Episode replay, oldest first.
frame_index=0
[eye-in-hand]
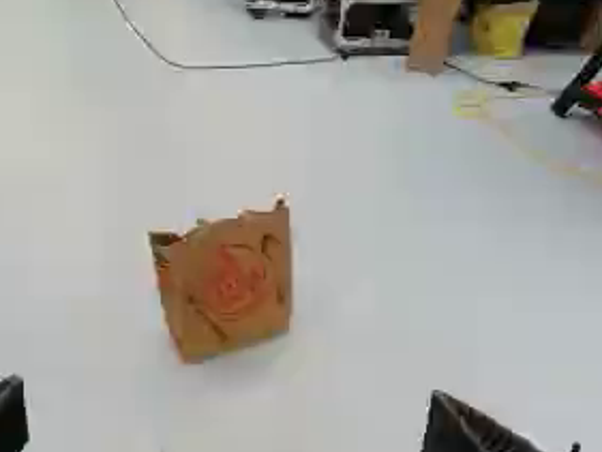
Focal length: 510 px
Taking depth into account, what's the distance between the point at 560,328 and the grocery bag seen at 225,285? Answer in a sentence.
Taking depth into account, the point at 560,328 and the grocery bag seen at 225,285 are 0.93 m apart.

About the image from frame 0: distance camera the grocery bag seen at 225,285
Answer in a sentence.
From the look of it, the grocery bag seen at 225,285 is 1.22 m from the camera.

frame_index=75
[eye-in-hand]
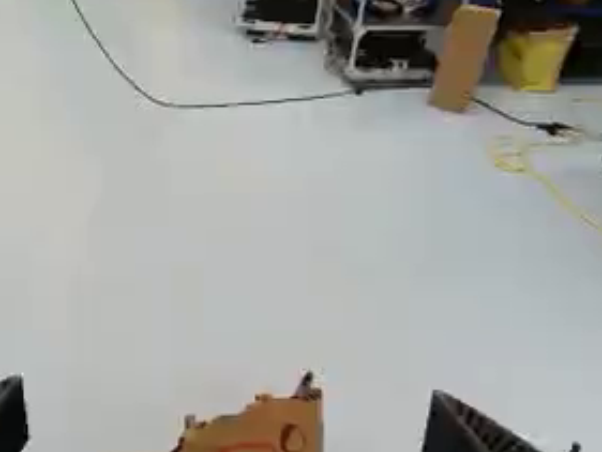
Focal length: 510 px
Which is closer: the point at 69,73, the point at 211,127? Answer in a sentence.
Of the point at 69,73 and the point at 211,127, nearest the camera position is the point at 211,127.

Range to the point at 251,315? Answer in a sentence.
The distance from the camera to the point at 251,315 is 1.40 m.

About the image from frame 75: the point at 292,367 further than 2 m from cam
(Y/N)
N

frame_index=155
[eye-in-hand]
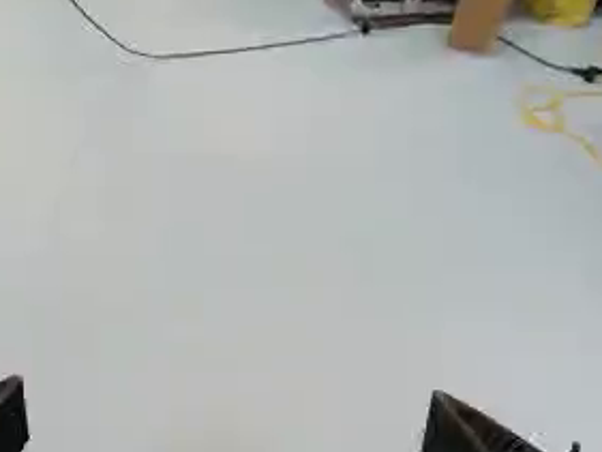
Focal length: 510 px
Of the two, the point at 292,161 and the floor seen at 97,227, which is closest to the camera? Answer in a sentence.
The nearer to the camera, of the point at 292,161 and the floor seen at 97,227, is the floor seen at 97,227.

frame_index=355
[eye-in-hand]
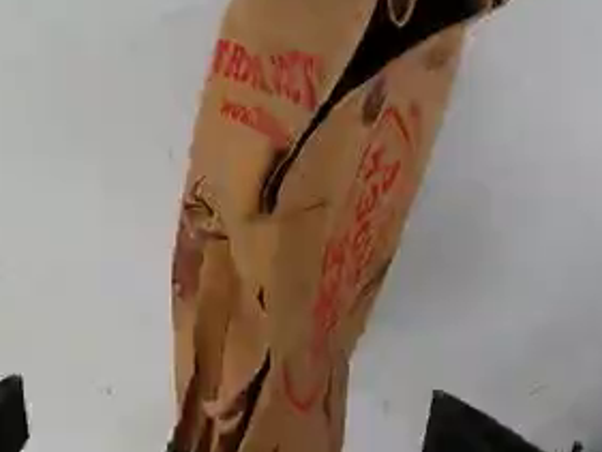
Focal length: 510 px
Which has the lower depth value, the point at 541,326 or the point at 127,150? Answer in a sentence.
For the point at 541,326 versus the point at 127,150, closer to the camera is the point at 127,150.

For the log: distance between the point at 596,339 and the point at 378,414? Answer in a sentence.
distance from the point at 596,339 to the point at 378,414 is roughly 0.23 m

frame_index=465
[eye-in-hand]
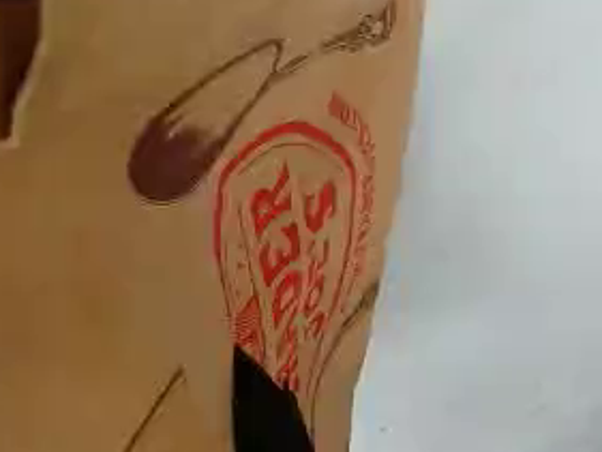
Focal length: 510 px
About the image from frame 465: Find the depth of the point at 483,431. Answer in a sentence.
Measured from the camera, the point at 483,431 is 0.54 m away.

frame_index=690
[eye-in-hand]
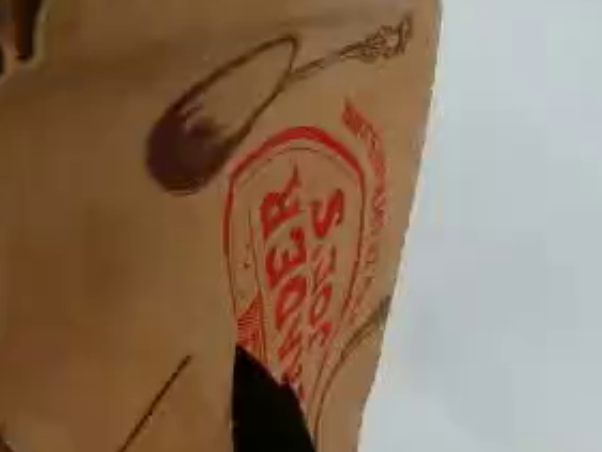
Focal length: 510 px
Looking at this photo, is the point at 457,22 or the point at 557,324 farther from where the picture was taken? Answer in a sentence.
Of the point at 457,22 and the point at 557,324, the one farther from the camera is the point at 457,22.

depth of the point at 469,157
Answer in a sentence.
In camera coordinates, the point at 469,157 has a depth of 1.02 m.

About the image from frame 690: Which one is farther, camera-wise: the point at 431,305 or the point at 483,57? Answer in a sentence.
Of the point at 431,305 and the point at 483,57, the more remote from the camera is the point at 483,57.

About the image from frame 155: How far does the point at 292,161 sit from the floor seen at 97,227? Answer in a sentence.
The real-world distance between the floor seen at 97,227 and the point at 292,161 is approximately 0.66 m.

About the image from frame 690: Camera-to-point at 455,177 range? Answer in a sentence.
The distance from the camera to the point at 455,177 is 1.00 m.

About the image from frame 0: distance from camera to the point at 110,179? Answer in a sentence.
Looking through the camera, the point at 110,179 is about 1.89 m away.

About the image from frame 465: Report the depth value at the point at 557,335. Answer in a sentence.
In camera coordinates, the point at 557,335 has a depth of 0.51 m.

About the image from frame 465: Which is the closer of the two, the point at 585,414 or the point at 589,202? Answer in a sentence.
Of the point at 585,414 and the point at 589,202, the one in front from the camera's view is the point at 589,202.

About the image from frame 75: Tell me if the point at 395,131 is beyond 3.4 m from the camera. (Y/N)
N

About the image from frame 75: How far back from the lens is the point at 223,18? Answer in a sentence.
The camera depth at the point at 223,18 is 3.89 m.

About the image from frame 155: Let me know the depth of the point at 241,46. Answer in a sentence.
The point at 241,46 lies at roughly 2.31 m from the camera.

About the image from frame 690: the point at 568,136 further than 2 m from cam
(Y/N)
N

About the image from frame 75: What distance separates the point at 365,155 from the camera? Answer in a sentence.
The depth of the point at 365,155 is 2.28 m.

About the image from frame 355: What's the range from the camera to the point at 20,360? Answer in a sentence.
Relative to the camera, the point at 20,360 sits at a depth of 0.53 m.

